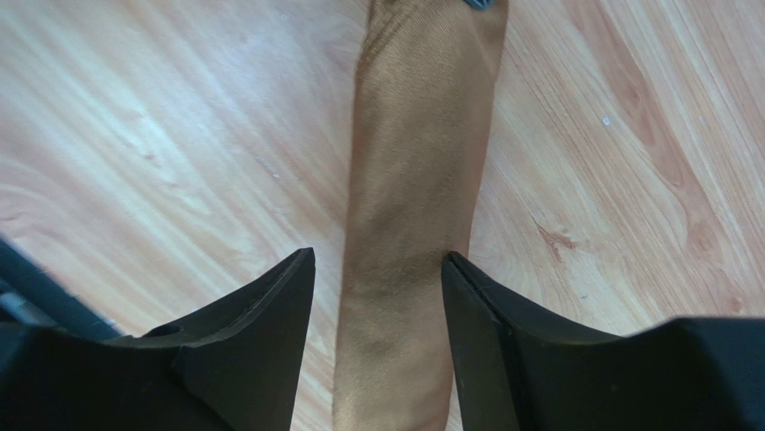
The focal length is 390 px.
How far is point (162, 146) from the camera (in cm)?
16.9
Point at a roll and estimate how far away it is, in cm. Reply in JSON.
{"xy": [422, 134], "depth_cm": 15.2}
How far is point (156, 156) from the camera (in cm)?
17.0
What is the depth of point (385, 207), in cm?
15.9
